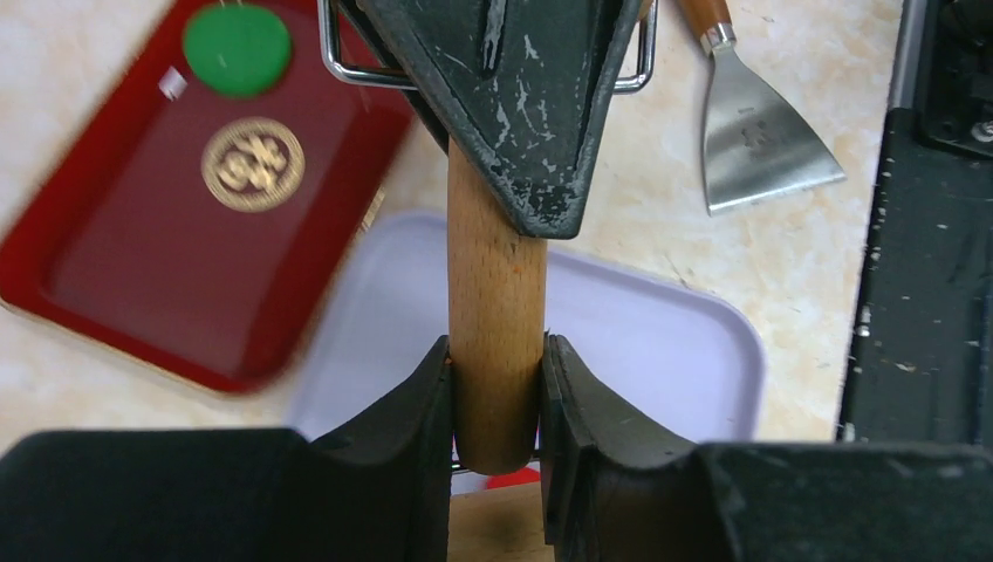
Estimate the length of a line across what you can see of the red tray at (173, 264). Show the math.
True span ≈ 15.7 cm
Edge pixels: (94, 118), (347, 246)
Span in pixels = √((347 − 94)² + (246 − 118)²) = 284 px
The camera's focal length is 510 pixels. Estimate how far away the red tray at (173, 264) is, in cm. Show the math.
Depth = focal length × true span / span in pixels = 510 × 15.7 / 284 = 28.2 cm
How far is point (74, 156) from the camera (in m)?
0.269
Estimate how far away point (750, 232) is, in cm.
29.0
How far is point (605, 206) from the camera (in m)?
0.291
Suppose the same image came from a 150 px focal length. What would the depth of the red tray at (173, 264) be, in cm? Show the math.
Depth = focal length × true span / span in pixels = 150 × 15.7 / 284 = 8.3 cm
